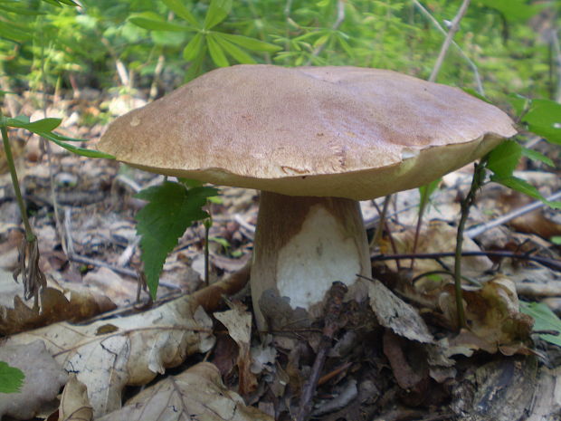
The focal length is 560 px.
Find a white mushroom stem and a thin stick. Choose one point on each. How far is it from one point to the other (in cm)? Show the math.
White mushroom stem: at (305, 253), depth ≈ 22.0 cm
Thin stick: at (475, 253), depth ≈ 27.4 cm
Gap across the image ≈ 8.5 cm
Depth gap = 27.4 − 22.0 = 5.4 cm
Straight-line distance = √(gap across the image² + depth gap²) = √(8.5² + 5.4²) = 10.1 cm
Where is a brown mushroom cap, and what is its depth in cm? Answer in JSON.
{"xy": [309, 130], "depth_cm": 17.5}
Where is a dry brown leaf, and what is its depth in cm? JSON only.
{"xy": [126, 349], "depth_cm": 21.3}
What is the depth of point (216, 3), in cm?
24.5
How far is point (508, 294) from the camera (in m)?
0.22
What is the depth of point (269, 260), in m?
0.23
